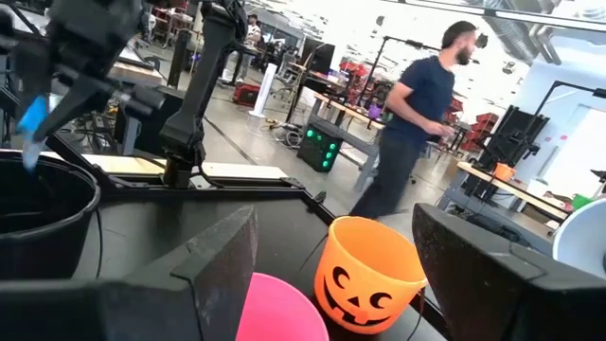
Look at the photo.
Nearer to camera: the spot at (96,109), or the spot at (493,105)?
The spot at (96,109).
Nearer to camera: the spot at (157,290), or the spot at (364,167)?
The spot at (157,290).
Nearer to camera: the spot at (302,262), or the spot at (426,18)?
The spot at (302,262).
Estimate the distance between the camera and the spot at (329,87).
4.20 m.
